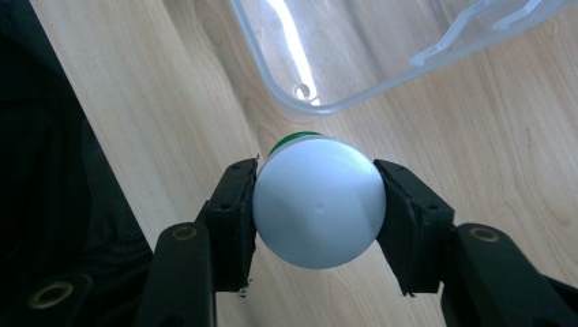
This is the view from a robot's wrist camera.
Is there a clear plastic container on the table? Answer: Yes, there is a clear plastic container on the table.
How far is the spot at 306,251 from where the picture was taken? Reply in plain English. Answer: The spot at 306,251 sits about 84 millimeters away.
camera to the spot at 254,146 distance pls
Reply in plain English. Answer: 263 millimeters, roughly.
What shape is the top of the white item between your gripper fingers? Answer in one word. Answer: Round
How much further away from here is the spot at 183,98 than the spot at 205,244? Reply in plain English. Answer: Close to 194 millimeters.
What's the depth of the small white-capped bottle near 321,207 in this frame? Reply in plain English. Answer: Looks like 82 millimeters.
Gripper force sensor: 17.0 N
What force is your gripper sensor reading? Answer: 17.0 N
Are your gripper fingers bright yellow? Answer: No, your gripper fingers are black.
